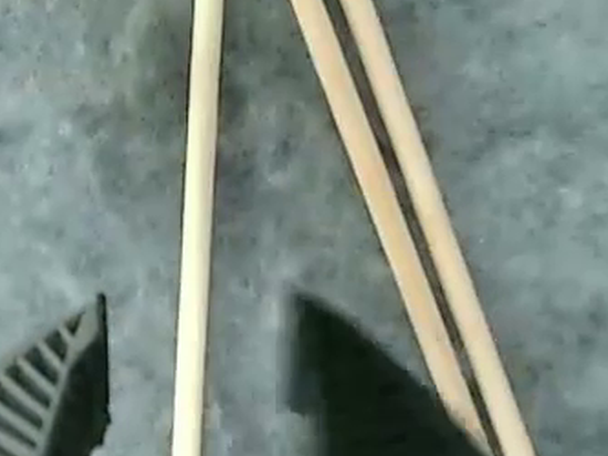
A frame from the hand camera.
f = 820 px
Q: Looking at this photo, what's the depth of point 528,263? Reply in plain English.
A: Point 528,263 lies at roughly 6.8 in from the camera.
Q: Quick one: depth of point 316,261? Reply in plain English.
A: The distance from the camera to point 316,261 is 6.7 in.
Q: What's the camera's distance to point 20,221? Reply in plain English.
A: Along the camera's viewing axis, point 20,221 is 6.6 in out.
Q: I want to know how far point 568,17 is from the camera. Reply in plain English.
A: Point 568,17 sits 6.5 in from the camera.
